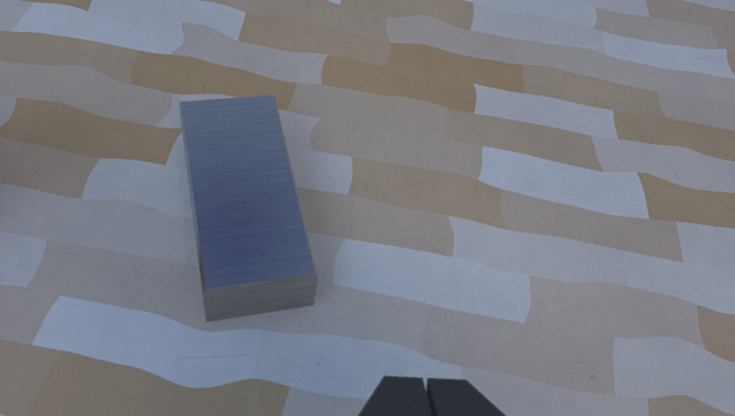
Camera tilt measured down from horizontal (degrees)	52 deg
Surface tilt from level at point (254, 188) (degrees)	0 deg
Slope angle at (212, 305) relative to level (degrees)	90 deg
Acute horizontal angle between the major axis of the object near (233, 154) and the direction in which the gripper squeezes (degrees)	73 deg
